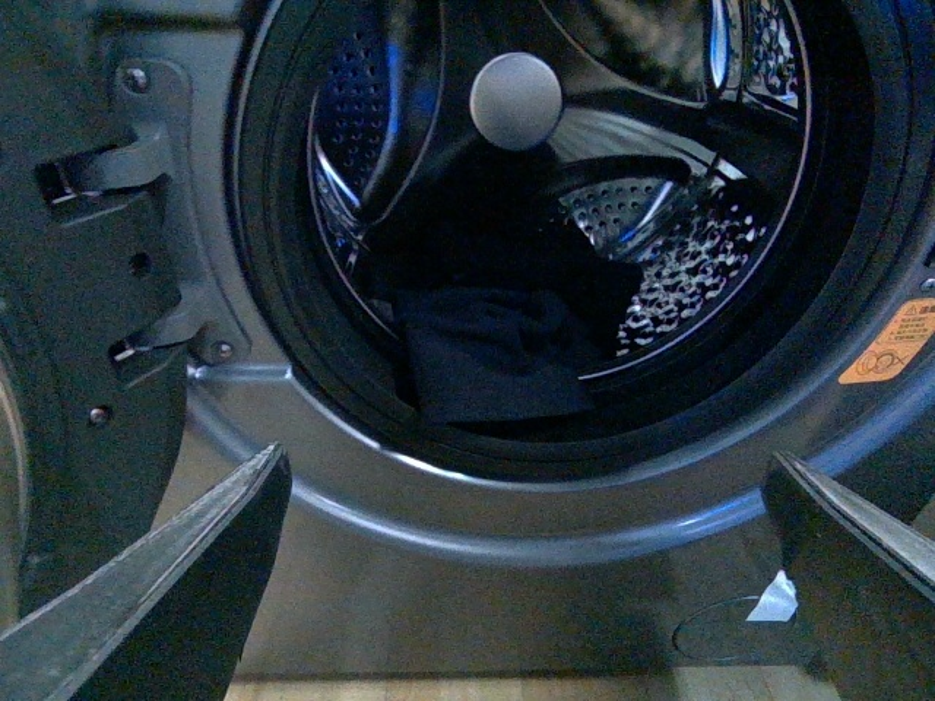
**Question:** distance from fingertips to the washing machine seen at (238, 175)? Roughly is fine.
**Answer:** 10 inches.

